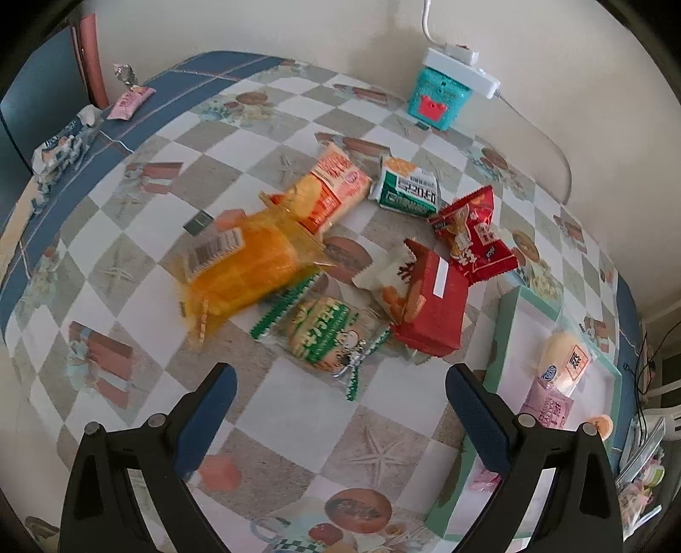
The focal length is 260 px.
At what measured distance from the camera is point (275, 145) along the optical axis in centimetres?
25.6

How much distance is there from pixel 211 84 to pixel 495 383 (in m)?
0.569

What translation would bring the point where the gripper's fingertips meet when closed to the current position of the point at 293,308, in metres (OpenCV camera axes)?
(-0.032, -0.024, 0.046)

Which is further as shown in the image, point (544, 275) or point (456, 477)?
point (544, 275)

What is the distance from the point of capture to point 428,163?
0.289 m

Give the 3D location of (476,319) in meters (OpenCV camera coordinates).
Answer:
(0.126, 0.025, 0.218)

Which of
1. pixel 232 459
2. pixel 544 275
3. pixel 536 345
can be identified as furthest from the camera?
pixel 544 275

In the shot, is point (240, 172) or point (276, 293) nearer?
point (276, 293)

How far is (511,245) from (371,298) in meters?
0.201

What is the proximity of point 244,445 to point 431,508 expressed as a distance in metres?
0.156

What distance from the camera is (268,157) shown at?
9.72 inches

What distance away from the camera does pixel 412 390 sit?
7.29 inches

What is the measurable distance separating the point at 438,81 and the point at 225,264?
0.367 metres

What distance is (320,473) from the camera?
0.496ft

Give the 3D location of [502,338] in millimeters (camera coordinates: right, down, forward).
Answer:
(141, 40, 193)

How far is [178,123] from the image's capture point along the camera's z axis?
0.253 m

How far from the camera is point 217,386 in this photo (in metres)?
0.087

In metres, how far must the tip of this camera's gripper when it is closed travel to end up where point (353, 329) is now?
0.044

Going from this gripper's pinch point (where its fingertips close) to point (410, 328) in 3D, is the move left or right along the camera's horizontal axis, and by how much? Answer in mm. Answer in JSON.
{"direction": "right", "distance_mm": 44}

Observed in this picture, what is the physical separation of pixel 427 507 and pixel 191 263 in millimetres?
257

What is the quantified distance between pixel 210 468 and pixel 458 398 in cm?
16.7

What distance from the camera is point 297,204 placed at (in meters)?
0.191

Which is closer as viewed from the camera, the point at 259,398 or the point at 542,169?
the point at 259,398

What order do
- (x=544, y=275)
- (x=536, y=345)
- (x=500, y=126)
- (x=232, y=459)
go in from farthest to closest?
(x=500, y=126) → (x=544, y=275) → (x=536, y=345) → (x=232, y=459)

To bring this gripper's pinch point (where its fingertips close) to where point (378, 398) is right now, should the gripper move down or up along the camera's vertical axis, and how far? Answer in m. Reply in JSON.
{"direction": "down", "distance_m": 0.043}

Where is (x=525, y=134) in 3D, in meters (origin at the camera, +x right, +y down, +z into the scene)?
(0.318, -0.270, 0.299)

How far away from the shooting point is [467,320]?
20.2 cm
